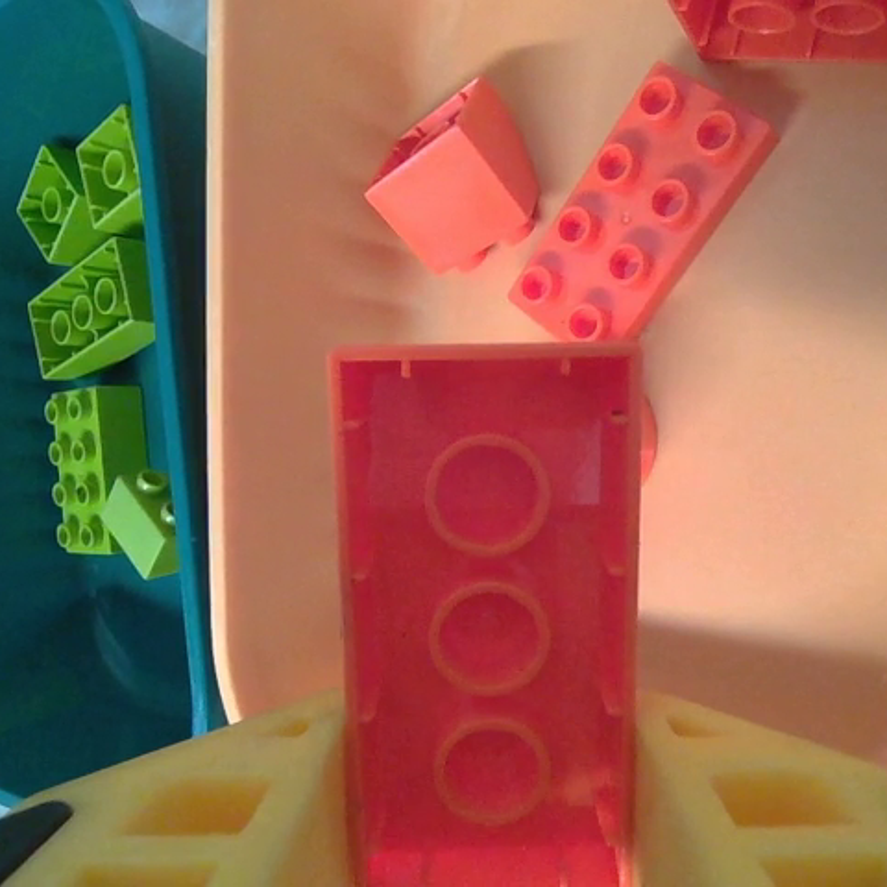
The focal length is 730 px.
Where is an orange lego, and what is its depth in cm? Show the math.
Position in the image: (455, 189)
Edge pixels: (401, 236), (522, 139)
Span in pixels = √((522 − 401)² + (236 − 139)²) = 155 px
Real span ≈ 4.0 cm
Depth = focal length × real span / span in pixels = 730 × 4.0 / 155 = 18.8 cm
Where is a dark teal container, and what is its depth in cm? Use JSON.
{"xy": [65, 664], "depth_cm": 28.9}
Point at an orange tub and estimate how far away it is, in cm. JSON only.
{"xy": [862, 490], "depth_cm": 15.4}
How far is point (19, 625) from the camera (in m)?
0.282
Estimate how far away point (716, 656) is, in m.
0.173
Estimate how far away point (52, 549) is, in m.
0.295
